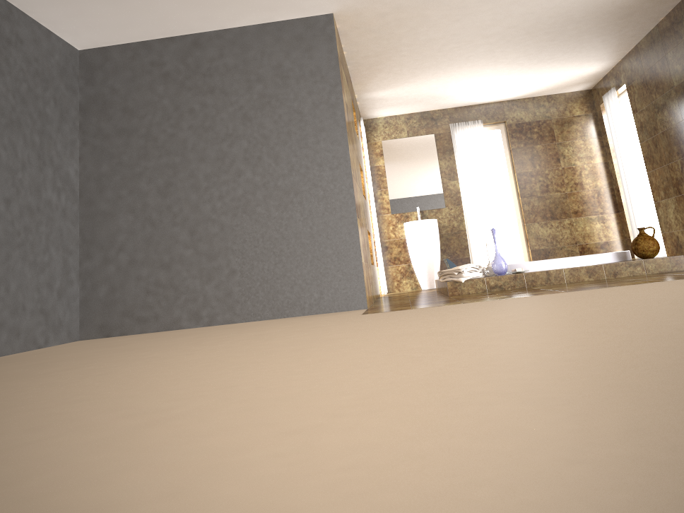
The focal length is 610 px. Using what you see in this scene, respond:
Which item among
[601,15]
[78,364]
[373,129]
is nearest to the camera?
[78,364]

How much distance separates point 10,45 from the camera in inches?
167

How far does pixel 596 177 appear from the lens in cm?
849

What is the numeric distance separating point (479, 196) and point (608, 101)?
2.13 meters

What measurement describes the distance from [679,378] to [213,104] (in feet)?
15.0

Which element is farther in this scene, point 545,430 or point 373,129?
point 373,129

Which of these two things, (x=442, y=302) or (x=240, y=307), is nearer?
(x=442, y=302)

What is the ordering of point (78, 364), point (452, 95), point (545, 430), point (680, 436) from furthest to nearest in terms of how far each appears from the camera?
point (452, 95), point (78, 364), point (545, 430), point (680, 436)

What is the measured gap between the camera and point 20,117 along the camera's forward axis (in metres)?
4.38

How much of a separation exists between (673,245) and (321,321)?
16.1 feet

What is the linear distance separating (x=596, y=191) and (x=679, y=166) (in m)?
2.07

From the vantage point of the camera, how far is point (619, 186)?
8.27m

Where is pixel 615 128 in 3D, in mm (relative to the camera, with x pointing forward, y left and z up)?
(7834, -3571, 1650)

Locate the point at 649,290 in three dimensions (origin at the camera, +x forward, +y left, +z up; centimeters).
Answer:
(337, -163, -17)

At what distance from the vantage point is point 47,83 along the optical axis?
4736 millimetres

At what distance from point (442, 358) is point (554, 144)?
759 centimetres

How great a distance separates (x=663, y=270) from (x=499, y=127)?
13.0ft

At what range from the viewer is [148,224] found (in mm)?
5129

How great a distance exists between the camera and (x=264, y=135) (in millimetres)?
5055

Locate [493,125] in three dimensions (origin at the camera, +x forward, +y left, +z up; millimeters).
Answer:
(8761, -2222, 1889)

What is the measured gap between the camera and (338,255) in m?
4.96

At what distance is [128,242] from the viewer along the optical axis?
16.9ft
